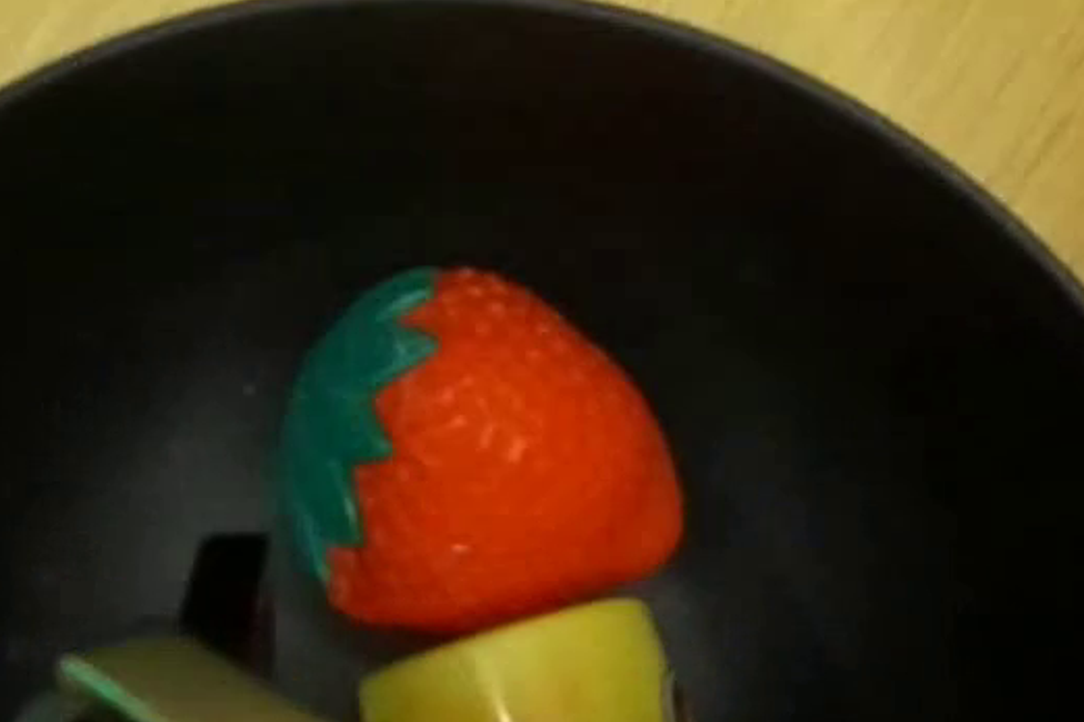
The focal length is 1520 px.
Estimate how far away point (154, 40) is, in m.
0.147
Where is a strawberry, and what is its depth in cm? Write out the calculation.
Location: (480, 482)
Endpoints: (283, 501), (639, 391)
Apparent size = √((639 - 283)² + (501 - 391)²) = 373 px
Physical size ≈ 4.6 cm
Depth = focal length · physical size / apparent size = 1520 · 4.6 / 373 = 18.7 cm
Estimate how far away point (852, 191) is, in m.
0.165
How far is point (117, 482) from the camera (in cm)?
20.1
